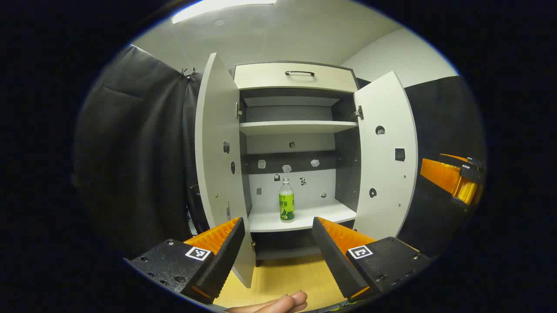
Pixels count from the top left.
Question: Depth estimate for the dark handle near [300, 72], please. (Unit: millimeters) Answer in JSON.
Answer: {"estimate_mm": 435}

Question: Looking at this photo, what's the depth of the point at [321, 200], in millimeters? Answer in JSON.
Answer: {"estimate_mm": 743}

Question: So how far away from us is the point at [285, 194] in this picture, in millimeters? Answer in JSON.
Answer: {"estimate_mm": 510}

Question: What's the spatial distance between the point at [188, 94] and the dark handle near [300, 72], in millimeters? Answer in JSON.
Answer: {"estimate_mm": 753}

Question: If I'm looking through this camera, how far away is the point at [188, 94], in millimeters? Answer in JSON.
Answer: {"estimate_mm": 706}

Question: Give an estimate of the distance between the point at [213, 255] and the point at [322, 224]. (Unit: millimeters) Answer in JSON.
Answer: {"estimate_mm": 106}

